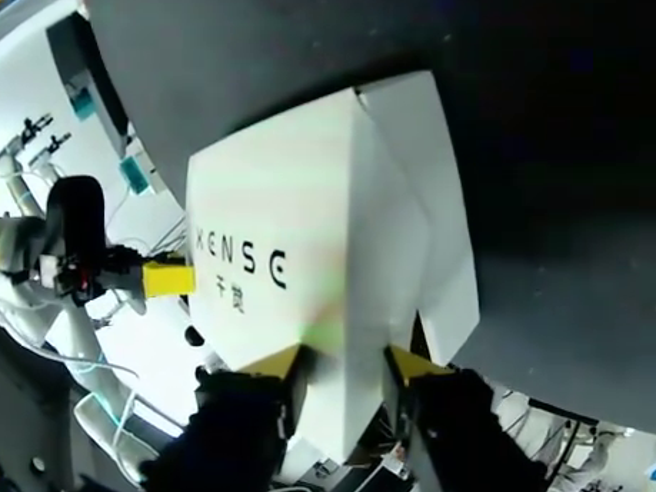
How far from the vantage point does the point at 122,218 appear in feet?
8.084

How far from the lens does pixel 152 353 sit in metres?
2.699

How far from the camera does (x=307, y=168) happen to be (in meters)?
0.099

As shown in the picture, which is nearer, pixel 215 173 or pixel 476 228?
pixel 476 228

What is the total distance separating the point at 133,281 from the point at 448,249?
22.1 centimetres

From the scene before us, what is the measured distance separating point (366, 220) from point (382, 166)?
1.7cm

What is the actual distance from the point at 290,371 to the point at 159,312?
3.258 meters

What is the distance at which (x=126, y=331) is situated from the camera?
2.521m

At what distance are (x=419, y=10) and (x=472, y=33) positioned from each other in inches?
0.81

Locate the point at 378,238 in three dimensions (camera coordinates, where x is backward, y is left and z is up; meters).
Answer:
(-0.093, -0.016, 0.002)

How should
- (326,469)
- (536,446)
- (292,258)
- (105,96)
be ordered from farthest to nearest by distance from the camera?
(326,469), (536,446), (105,96), (292,258)

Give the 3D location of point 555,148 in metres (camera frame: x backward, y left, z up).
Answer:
(-0.075, -0.076, 0.032)

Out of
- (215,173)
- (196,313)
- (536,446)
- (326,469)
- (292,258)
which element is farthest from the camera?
(326,469)

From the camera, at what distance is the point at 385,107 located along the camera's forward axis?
3.25 inches

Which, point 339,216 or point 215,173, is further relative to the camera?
point 215,173

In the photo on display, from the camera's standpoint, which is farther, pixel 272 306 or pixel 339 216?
pixel 272 306

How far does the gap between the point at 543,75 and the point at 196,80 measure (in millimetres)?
258

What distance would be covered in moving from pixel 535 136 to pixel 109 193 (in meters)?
3.177

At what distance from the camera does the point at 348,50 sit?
108mm

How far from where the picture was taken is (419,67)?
0.305 ft

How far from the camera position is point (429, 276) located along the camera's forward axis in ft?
0.369

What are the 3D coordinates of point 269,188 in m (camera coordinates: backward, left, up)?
(-0.120, 0.024, 0.024)

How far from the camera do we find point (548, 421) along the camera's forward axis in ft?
4.203
